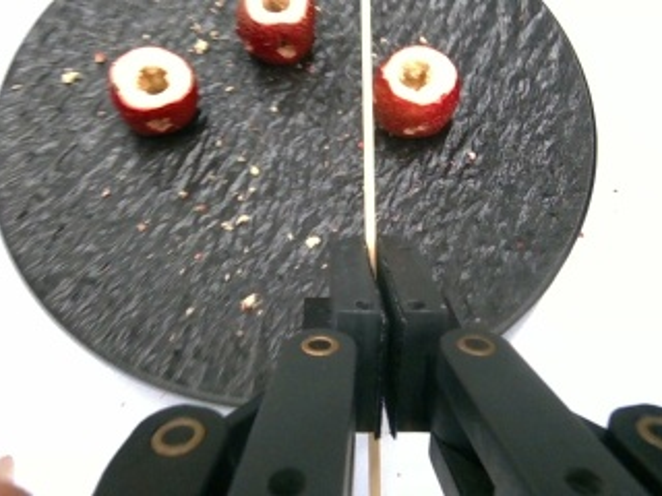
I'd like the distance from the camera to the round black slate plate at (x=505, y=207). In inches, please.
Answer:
5.9 inches.
